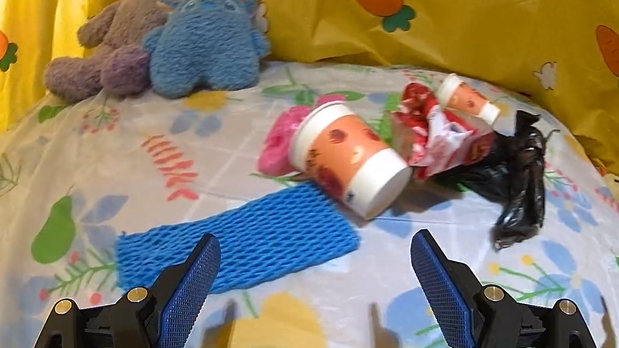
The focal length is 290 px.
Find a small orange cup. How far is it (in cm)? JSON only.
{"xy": [466, 100], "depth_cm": 31.7}
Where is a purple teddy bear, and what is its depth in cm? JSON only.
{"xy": [129, 18], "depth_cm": 40.5}
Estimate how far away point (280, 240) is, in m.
0.19
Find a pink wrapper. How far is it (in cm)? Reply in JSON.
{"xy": [279, 141], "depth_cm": 25.1}
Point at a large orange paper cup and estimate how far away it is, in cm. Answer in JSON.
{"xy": [347, 164], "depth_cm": 20.8}
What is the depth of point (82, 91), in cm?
35.2
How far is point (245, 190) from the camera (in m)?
0.24
